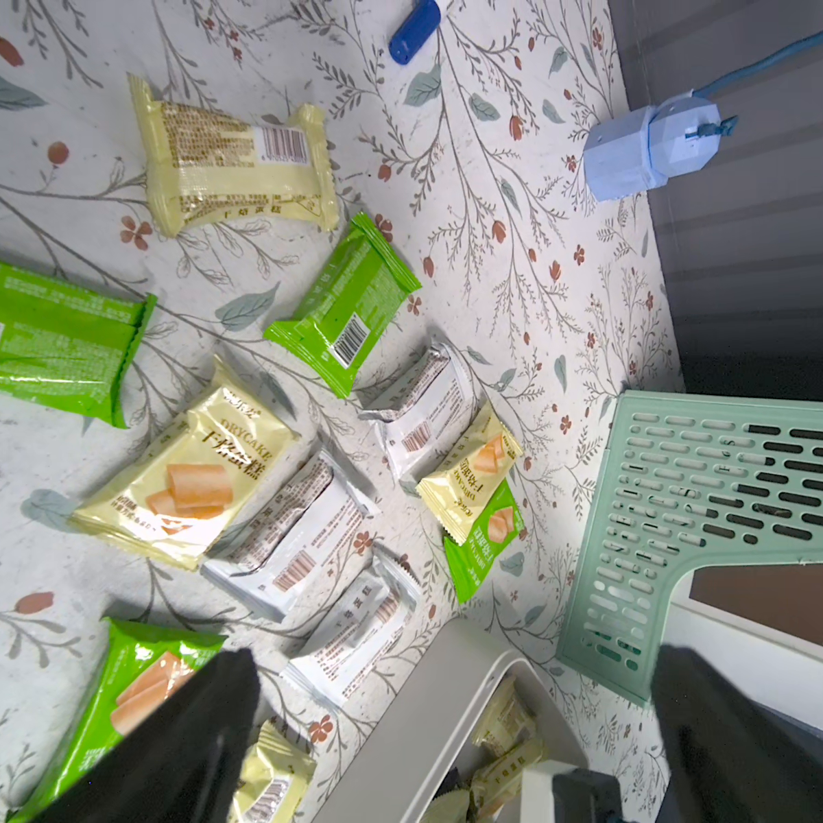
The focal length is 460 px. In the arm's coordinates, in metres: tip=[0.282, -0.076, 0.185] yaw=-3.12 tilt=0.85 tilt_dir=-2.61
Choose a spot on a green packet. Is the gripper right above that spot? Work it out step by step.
Green packet: at (364, 284)
Where the gripper would land: (205, 511)
Error right in the picture ≈ 0.086 m
Error up in the picture ≈ 0.101 m
Picture right, in the arm's axes = (cos(yaw), sin(yaw)) = (cos(-3.12), sin(-3.12)) = (-1.000, -0.022)
Picture up, in the arm's axes = (-sin(yaw), cos(yaw)) = (0.022, -1.000)
Move = error right × picture right + error up × picture up = 0.086 × (-1.000, -0.022) + 0.101 × (0.022, -1.000) = (-0.084, -0.103) m
Goal = tip + move = (0.282, -0.076) + (-0.084, -0.103) = (0.198, -0.179) m
Length of the move = √((-0.084)² + (-0.103)²) = 0.133 m
Lined up (within 0.02 m)? 0.133 ≥ 0.02, so no
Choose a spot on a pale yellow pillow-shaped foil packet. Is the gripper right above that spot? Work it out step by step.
Pale yellow pillow-shaped foil packet: at (163, 509)
Where the gripper would land: (205, 511)
Error right in the picture ≈ -0.015 m
Error up in the picture ≈ 0.003 m
Picture right, in the arm's axes = (cos(yaw), sin(yaw)) = (cos(-3.12), sin(-3.12)) = (-1.000, -0.022)
Picture up, in the arm's axes = (-sin(yaw), cos(yaw)) = (0.022, -1.000)
Move = error right × picture right + error up × picture up = -0.015 × (-1.000, -0.022) + 0.003 × (0.022, -1.000) = (0.015, -0.003) m
Goal = tip + move = (0.282, -0.076) + (0.015, -0.003) = (0.297, -0.079) m
Length of the move = √(0.015² + (-0.003)²) = 0.015 m
Lined up (within 0.02 m)? 0.015 < 0.02, so yes
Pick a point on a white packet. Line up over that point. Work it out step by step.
White packet: at (364, 621)
Where the gripper would land: (205, 511)
Error right in the picture ≈ 0.082 m
Error up in the picture ≈ -0.078 m
Picture right, in the arm's axes = (cos(yaw), sin(yaw)) = (cos(-3.12), sin(-3.12)) = (-1.000, -0.022)
Picture up, in the arm's axes = (-sin(yaw), cos(yaw)) = (0.022, -1.000)
Move = error right × picture right + error up × picture up = 0.082 × (-1.000, -0.022) + (-0.078) × (0.022, -1.000) = (-0.084, 0.076) m
Goal = tip + move = (0.282, -0.076) + (-0.084, 0.076) = (0.198, 0.000) m
Length of the move = √((-0.084)² + 0.076²) = 0.113 m
Lined up before moving (within 0.02 m)? 0.113 ≥ 0.02, so no
